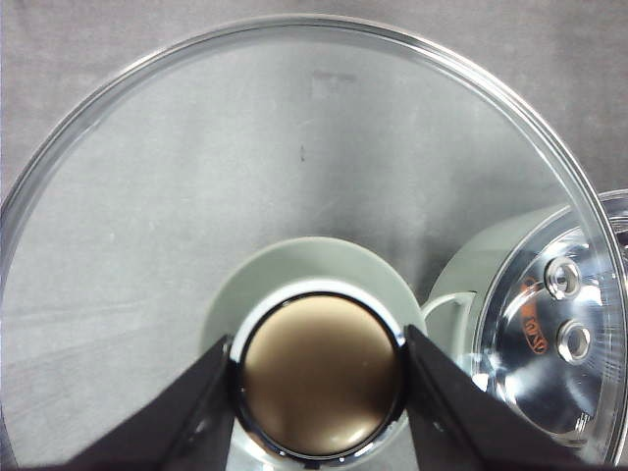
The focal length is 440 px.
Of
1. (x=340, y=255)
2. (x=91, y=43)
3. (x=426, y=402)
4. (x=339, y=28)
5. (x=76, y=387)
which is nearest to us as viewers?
(x=426, y=402)

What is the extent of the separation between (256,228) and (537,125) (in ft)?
0.949

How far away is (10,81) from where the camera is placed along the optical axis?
0.432 meters

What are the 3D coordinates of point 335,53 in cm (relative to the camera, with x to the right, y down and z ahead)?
(0.9, -18.4, 45.4)

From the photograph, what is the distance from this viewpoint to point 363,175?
1.423 ft

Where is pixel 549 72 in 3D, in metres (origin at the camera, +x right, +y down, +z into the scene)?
(0.228, -0.166, 0.457)

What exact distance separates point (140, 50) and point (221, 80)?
0.085 metres

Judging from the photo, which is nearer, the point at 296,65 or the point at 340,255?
the point at 340,255

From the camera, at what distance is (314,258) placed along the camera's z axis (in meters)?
0.125

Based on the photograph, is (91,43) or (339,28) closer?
(339,28)

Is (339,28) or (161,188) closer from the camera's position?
(339,28)

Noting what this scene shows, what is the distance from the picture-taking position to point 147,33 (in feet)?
1.466

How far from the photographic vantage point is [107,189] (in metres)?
0.420

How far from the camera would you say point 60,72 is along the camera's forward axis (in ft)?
1.430

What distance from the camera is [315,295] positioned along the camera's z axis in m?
0.104

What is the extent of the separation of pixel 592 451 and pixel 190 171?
37.2 centimetres

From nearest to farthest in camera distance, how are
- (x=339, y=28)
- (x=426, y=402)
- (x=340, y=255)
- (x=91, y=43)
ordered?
(x=426, y=402) → (x=340, y=255) → (x=339, y=28) → (x=91, y=43)

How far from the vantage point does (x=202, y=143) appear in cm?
43.1

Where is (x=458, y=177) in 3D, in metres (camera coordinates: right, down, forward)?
(0.130, -0.057, 0.438)

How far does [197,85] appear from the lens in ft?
1.445

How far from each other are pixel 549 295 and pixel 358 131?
0.241 meters

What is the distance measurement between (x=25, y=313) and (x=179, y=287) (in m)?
0.135

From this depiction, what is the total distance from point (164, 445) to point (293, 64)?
0.432 m
